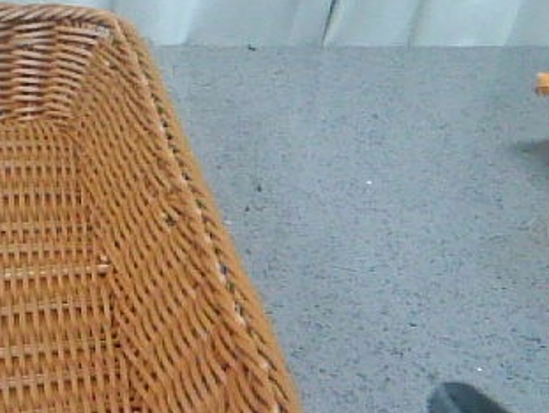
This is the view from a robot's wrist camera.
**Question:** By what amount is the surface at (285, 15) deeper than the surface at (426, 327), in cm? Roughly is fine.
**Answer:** around 21 cm

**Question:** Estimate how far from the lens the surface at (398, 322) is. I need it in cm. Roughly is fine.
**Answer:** around 42 cm

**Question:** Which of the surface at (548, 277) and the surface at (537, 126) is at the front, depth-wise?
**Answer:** the surface at (548, 277)

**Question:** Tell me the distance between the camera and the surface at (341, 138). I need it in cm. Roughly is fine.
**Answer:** around 56 cm

